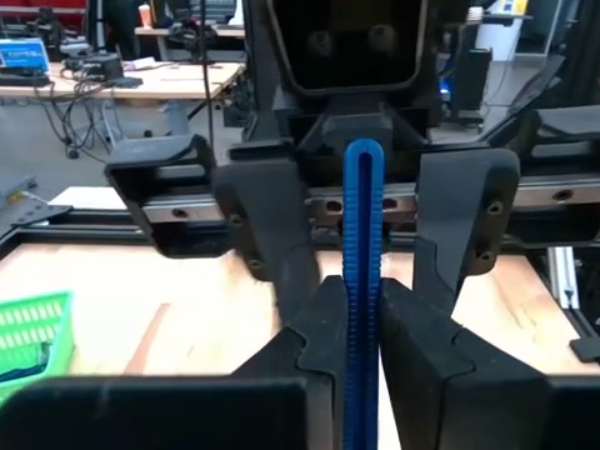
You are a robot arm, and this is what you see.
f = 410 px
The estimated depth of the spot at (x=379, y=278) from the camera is 10.0 centimeters.
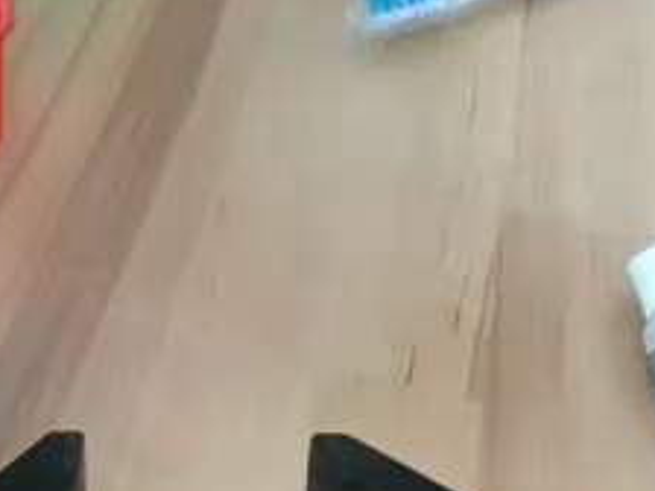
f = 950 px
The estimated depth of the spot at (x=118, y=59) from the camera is 36.0 centimeters.
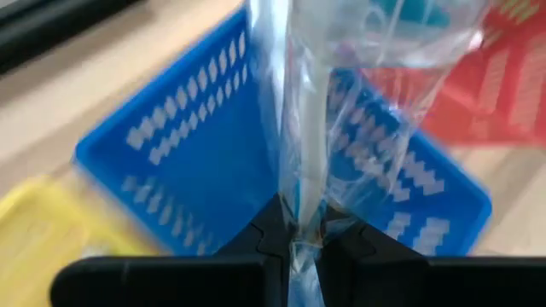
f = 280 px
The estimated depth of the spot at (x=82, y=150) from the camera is 10.0 centimeters.
